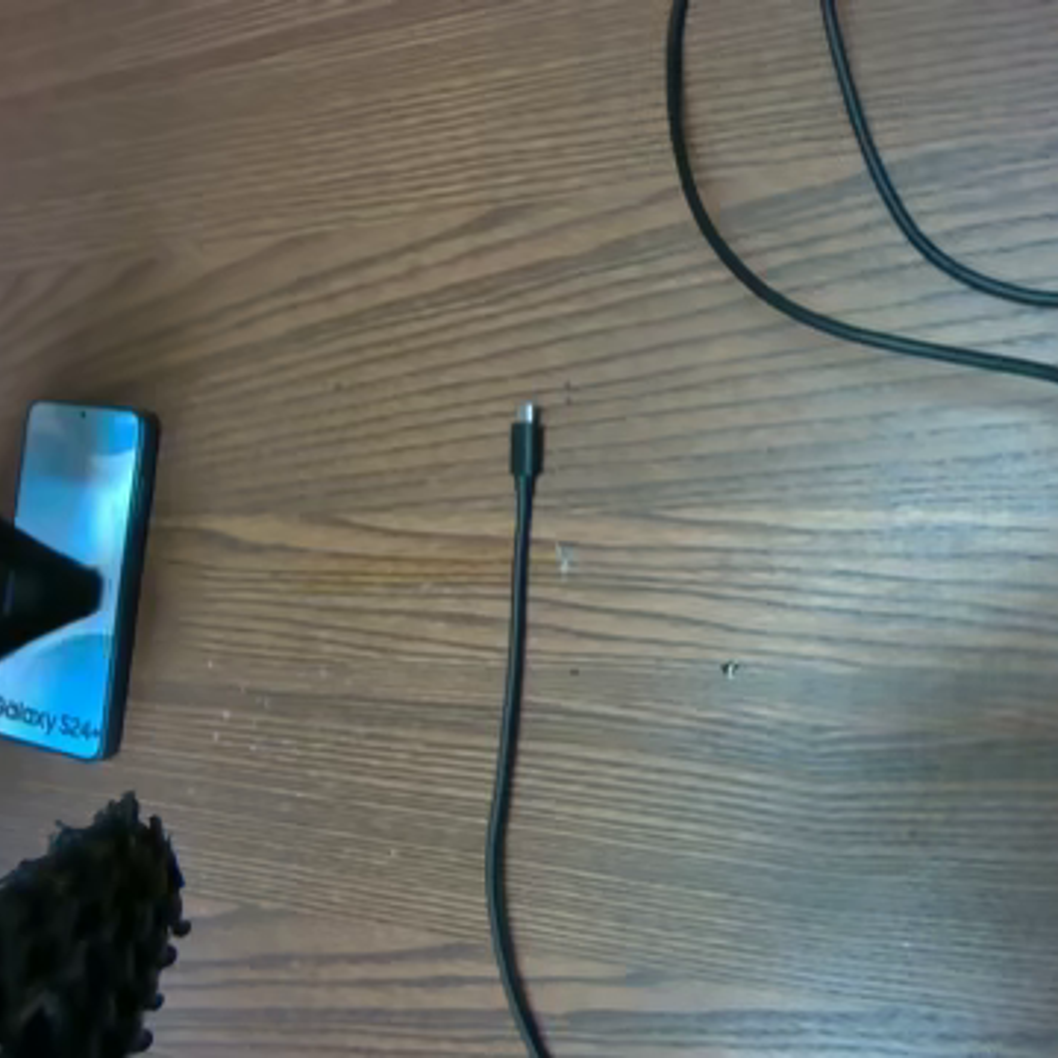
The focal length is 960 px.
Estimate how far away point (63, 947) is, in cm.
7.5
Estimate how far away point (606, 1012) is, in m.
0.340
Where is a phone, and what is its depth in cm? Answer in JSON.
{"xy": [89, 456], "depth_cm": 42.3}
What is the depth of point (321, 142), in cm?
40.2
